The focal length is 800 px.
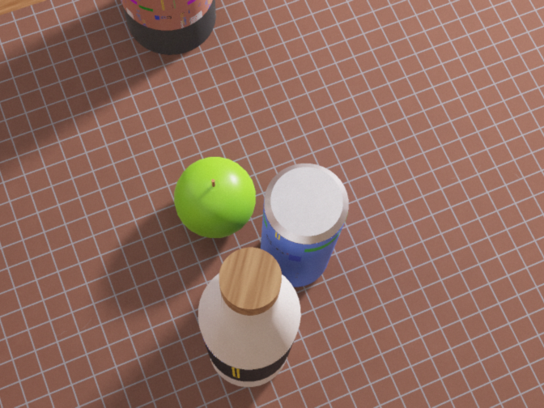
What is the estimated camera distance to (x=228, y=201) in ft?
1.897

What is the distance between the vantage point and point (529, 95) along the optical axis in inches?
26.44

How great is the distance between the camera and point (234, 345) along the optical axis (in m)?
0.443

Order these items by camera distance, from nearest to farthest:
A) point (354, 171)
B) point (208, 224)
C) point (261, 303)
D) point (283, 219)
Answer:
point (261, 303), point (283, 219), point (208, 224), point (354, 171)

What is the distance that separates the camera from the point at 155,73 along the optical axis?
0.667 m

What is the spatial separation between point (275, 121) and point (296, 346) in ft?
0.604

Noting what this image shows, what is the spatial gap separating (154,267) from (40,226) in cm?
9.4

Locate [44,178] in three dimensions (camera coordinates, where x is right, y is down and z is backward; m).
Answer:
(-0.179, -0.020, -0.635)

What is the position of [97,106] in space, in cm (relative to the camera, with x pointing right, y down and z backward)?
(-14.2, -7.9, -65.6)

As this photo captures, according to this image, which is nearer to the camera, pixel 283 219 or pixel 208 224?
pixel 283 219

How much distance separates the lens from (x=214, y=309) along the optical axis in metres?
0.439

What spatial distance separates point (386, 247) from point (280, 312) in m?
0.212

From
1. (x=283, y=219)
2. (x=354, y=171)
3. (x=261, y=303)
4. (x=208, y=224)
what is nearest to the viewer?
(x=261, y=303)

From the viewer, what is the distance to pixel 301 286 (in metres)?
0.609

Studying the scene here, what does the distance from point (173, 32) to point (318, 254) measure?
9.14 inches

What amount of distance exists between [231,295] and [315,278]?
22.9 centimetres

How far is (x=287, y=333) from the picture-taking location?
17.86 inches

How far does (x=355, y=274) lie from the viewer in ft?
2.031

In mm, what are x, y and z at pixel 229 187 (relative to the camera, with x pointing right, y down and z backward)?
(-31, -12, -580)

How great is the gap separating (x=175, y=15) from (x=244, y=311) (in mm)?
311

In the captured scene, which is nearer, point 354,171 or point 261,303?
point 261,303

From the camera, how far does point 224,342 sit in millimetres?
445
